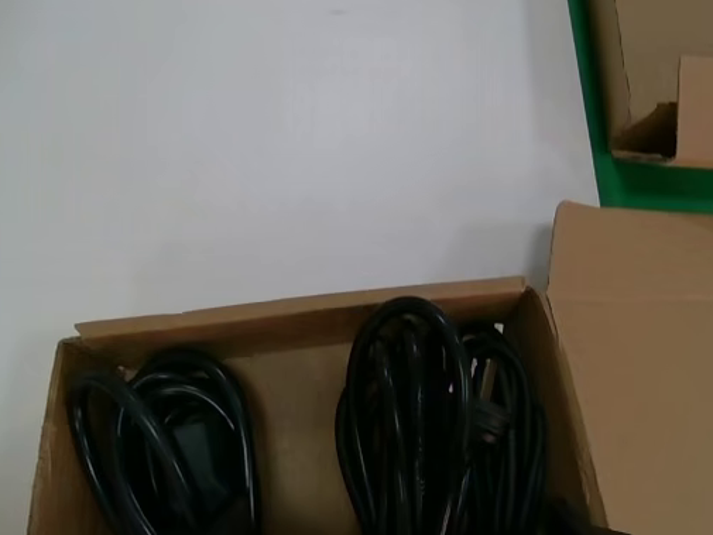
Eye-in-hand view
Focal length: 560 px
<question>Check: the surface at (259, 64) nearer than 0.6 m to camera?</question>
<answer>yes</answer>
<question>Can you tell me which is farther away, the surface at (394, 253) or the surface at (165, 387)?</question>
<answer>The surface at (394, 253) is the more distant one.</answer>
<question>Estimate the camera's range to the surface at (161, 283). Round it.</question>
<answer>Roughly 0.27 m from the viewpoint.</answer>
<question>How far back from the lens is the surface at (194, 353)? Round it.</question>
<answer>I'd estimate 0.21 m.</answer>
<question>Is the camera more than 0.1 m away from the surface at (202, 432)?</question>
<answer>yes</answer>
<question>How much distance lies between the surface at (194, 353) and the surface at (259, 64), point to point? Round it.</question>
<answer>The distance is about 0.18 m.</answer>
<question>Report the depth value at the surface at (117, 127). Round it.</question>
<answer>That's 0.30 m.</answer>
